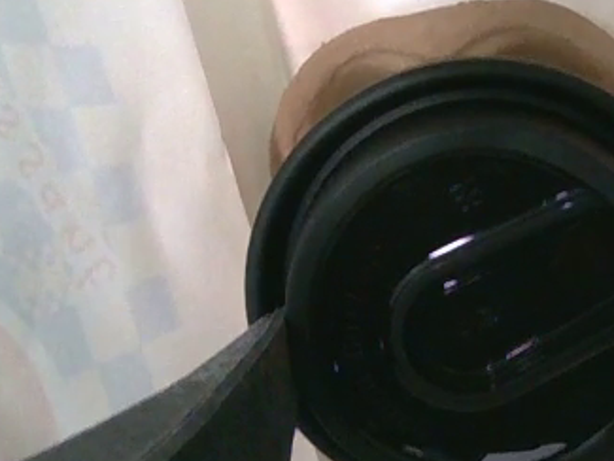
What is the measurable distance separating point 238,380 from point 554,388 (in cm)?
5.6

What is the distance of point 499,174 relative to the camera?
0.135m

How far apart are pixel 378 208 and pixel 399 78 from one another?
2.3 centimetres

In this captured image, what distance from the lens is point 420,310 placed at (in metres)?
0.140

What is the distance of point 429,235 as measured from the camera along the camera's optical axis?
0.454 ft

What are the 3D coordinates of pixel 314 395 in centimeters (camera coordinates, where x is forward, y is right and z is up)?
(14.5, 0.2, -2.9)

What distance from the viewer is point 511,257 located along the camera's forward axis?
5.32 inches

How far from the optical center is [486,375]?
0.138 m

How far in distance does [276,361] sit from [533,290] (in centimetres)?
4.4

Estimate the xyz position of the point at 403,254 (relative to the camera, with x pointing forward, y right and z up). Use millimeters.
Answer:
(140, 17, -4)

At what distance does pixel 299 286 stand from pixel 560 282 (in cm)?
4.4

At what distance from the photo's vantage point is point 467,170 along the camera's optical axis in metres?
0.135

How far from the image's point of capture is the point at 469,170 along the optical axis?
13.5cm

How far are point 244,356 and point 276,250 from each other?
0.030 meters

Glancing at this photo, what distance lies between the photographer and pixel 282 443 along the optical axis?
0.131 m

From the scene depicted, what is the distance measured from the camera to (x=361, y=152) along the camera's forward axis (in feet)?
0.460

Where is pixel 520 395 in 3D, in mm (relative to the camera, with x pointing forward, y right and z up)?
(135, 36, -28)
